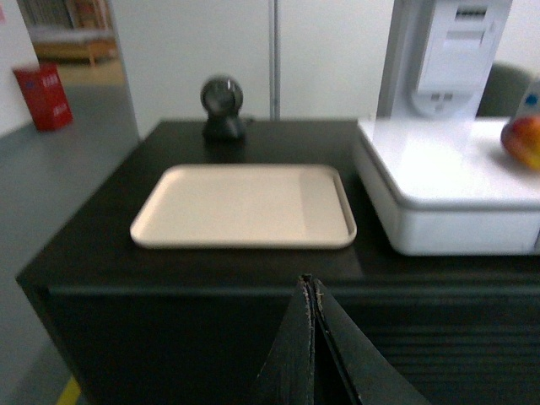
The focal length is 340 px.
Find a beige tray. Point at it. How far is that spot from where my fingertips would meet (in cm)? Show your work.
Where the fingertips would meet: pixel (308, 285), depth ≈ 10.0 cm
Beige tray: pixel (201, 206), depth ≈ 51.9 cm
Ahead = object depth - fingertip depth = 51.9 - 10.0 = 41.9 cm
Right of the fingertips ≈ -12.7 cm
Down from the fingertips ≈ -2.7 cm
Distance = sqrt(ahead^2 + right^2 + down^2) = sqrt(41.9^2 + (-12.7)^2 + (-2.7)^2) = 43.9 cm
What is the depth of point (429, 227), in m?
0.380
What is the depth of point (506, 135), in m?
0.445
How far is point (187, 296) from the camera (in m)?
0.397
